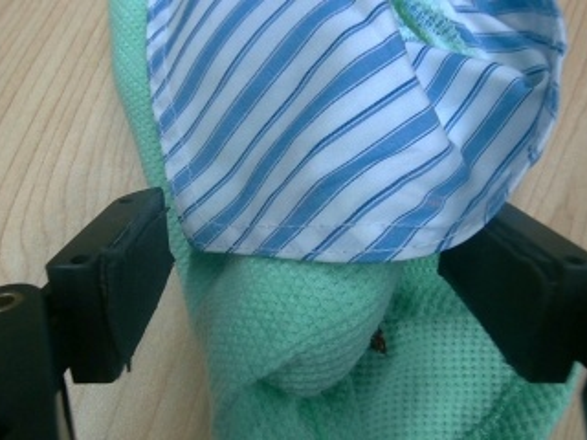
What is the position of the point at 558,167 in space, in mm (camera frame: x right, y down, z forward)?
(89, -18, 137)

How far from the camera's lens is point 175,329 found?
12.1cm

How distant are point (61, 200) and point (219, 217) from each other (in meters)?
0.07

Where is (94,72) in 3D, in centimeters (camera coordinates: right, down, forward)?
(-7.1, -5.3, 13.8)

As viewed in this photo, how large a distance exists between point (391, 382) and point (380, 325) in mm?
14

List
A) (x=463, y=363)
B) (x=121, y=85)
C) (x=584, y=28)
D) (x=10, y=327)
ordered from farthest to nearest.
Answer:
(x=584, y=28) → (x=121, y=85) → (x=463, y=363) → (x=10, y=327)

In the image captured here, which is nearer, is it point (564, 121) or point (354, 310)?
point (354, 310)

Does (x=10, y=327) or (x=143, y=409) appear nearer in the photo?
(x=10, y=327)

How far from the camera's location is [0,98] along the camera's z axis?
0.441 feet

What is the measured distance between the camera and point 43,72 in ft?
0.45

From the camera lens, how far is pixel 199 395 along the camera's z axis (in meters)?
0.12

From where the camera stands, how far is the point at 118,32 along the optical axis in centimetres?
13.1

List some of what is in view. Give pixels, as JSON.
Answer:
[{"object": "blue-striped cloth", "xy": [347, 118]}, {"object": "bundled green knit cloth", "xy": [301, 358]}]

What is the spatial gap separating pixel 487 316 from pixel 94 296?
7.7 centimetres

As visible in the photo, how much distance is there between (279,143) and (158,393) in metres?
0.08

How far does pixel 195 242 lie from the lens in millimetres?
94

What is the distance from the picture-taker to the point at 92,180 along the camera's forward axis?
0.13 metres

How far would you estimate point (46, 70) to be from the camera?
0.14 metres
